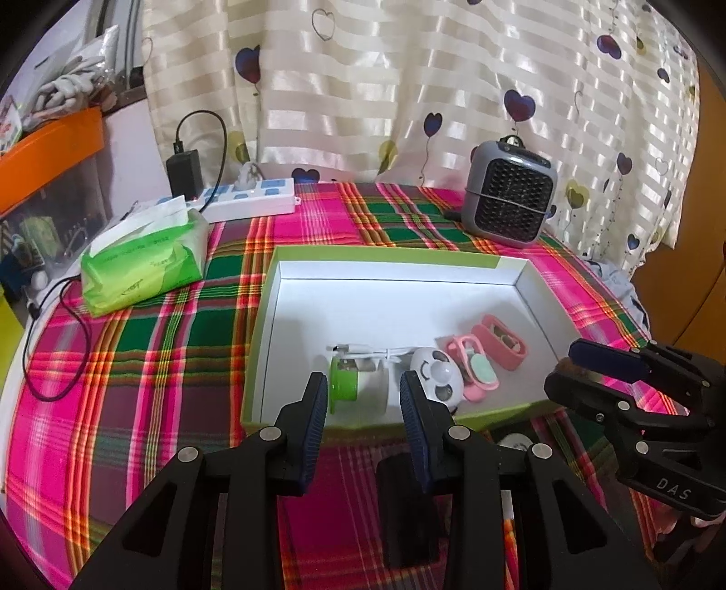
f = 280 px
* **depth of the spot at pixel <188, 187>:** 28.8 centimetres.
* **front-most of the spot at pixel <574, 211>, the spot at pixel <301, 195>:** The spot at pixel <301, 195>.
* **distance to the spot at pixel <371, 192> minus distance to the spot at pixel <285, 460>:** 34.8 centimetres.
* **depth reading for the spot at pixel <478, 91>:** 33.3 centimetres.
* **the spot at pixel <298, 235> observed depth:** 29.8 centimetres.
